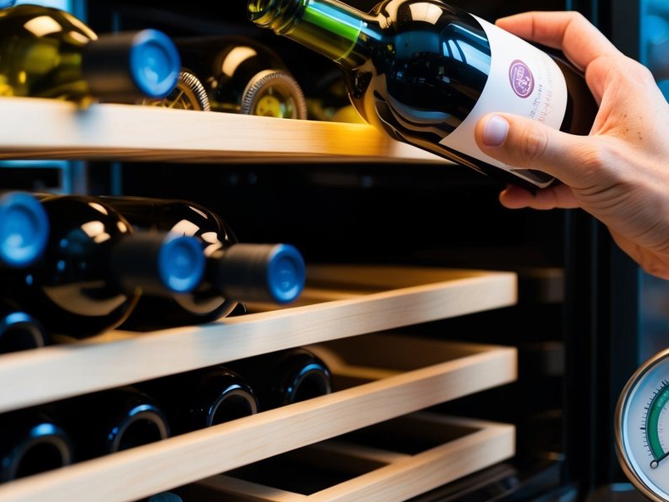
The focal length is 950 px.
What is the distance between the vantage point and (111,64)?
53 cm

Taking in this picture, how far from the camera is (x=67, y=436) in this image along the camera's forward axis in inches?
23.8

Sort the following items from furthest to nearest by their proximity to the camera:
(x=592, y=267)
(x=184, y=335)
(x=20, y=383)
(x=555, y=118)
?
(x=592, y=267) → (x=555, y=118) → (x=184, y=335) → (x=20, y=383)

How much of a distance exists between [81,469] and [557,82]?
0.48 meters

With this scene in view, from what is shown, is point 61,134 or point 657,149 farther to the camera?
point 657,149

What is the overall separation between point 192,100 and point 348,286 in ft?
0.95

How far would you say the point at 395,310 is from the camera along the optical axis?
2.56ft

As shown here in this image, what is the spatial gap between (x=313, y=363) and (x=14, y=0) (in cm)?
37

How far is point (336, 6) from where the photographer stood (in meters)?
0.73

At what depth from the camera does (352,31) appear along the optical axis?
0.75m

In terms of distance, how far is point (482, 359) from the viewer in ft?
2.89

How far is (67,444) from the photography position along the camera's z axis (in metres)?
0.60

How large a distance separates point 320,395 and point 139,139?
321 mm

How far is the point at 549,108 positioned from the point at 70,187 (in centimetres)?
48

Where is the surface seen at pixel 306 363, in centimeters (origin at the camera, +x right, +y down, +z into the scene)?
(-2, 9, 79)

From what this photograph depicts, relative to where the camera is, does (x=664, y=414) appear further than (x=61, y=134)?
Yes

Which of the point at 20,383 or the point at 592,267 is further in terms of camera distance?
the point at 592,267

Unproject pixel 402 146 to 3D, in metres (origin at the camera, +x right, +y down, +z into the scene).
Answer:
(0.06, -0.09, 0.80)

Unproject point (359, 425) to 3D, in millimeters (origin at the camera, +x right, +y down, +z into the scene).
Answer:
(20, 134, 739)

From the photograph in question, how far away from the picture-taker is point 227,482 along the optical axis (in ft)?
2.46

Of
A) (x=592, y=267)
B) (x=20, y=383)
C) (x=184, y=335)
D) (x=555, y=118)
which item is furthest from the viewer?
(x=592, y=267)

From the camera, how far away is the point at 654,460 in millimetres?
879

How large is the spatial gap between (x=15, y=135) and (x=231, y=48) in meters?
0.36
